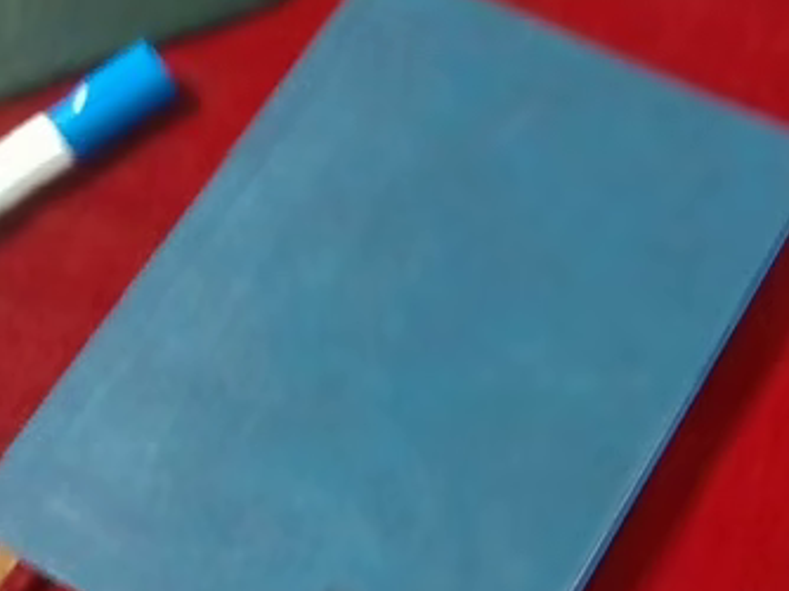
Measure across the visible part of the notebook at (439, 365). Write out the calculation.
Actual size ≈ 15.4 cm
Edge pixels: (185, 216), (641, 484)
Size in pixels = sqrt((641 - 185)^2 + (484 - 216)^2) = 529 px
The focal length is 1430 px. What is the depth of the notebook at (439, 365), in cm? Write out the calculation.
Depth = focal length * actual size / size in pixels = 1430 * 15.4 / 529 = 41.6 cm
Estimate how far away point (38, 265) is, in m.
0.431
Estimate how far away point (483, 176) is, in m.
0.415
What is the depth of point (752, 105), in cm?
43.9
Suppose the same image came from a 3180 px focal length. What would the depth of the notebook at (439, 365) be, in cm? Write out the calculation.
Depth = focal length * actual size / size in pixels = 3180 * 15.4 / 529 = 92.6 cm
